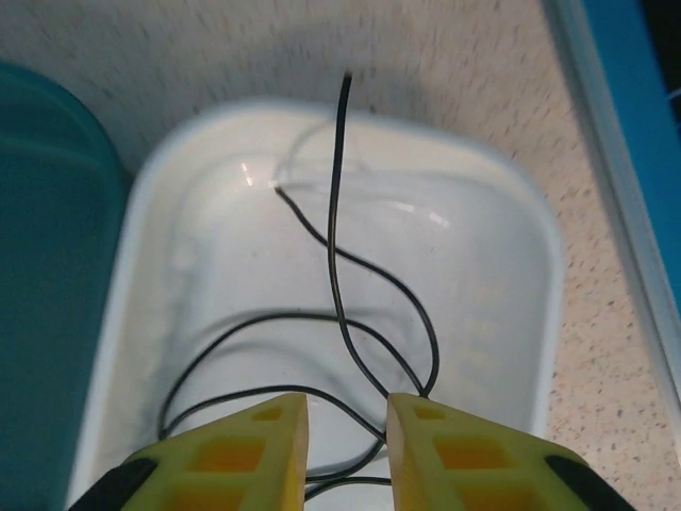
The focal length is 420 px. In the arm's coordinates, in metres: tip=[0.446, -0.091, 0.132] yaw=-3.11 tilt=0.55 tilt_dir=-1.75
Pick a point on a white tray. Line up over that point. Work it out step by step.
White tray: at (438, 210)
Spot straight below the gripper: (318, 346)
Offset right in the picture ≈ 0.061 m
Offset up in the picture ≈ 0.068 m
Picture right, in the arm's axes = (cos(yaw), sin(yaw)) = (cos(-3.11), sin(-3.11)) = (-1.000, -0.032)
Picture up, in the arm's axes = (-sin(yaw), cos(yaw)) = (0.032, -1.000)
Move = offset right * picture right + offset up * picture up = 0.061 * (-1.000, -0.032) + 0.068 * (0.032, -1.000) = (-0.059, -0.070) m
Target = tip + move = (0.446, -0.091) + (-0.059, -0.070) = (0.387, -0.161) m
Length of the move = sqrt((-0.059)^2 + (-0.070)^2) = 0.092 m
Lined up to begin with (within 0.02 m)? 0.092 >= 0.02, so no
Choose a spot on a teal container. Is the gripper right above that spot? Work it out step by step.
Teal container: at (62, 180)
Spot straight below the gripper: (318, 346)
Offset right in the picture ≈ -0.123 m
Offset up in the picture ≈ 0.082 m
Picture right, in the arm's axes = (cos(yaw), sin(yaw)) = (cos(-3.11), sin(-3.11)) = (-1.000, -0.032)
Picture up, in the arm's axes = (-sin(yaw), cos(yaw)) = (0.032, -1.000)
Move = offset right * picture right + offset up * picture up = -0.123 * (-1.000, -0.032) + 0.082 * (0.032, -1.000) = (0.126, -0.078) m
Target = tip + move = (0.446, -0.091) + (0.126, -0.078) = (0.572, -0.169) m
Length of the move = sqrt(0.126^2 + (-0.078)^2) = 0.148 m
Lined up (within 0.02 m)? 0.148 >= 0.02, so no
